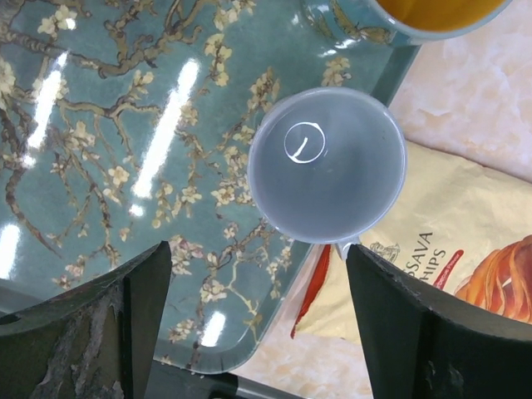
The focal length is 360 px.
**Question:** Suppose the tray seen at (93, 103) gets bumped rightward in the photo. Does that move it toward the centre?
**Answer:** Yes.

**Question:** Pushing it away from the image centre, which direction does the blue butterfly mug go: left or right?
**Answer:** Right.

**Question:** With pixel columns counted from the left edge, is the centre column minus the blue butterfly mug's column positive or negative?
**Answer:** Negative.

